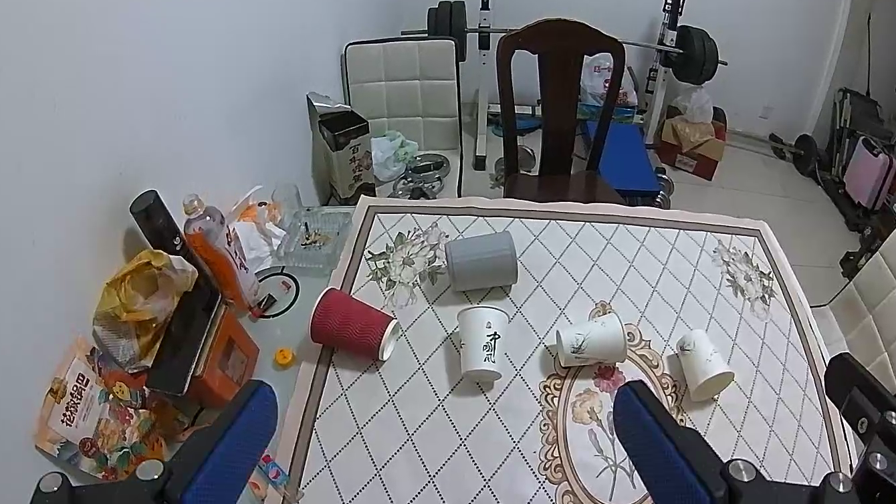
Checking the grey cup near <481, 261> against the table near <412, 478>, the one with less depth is the table.
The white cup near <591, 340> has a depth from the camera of 0.521 m.
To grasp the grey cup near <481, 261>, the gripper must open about 0.105 m.
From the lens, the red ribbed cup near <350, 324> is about 0.550 m away.
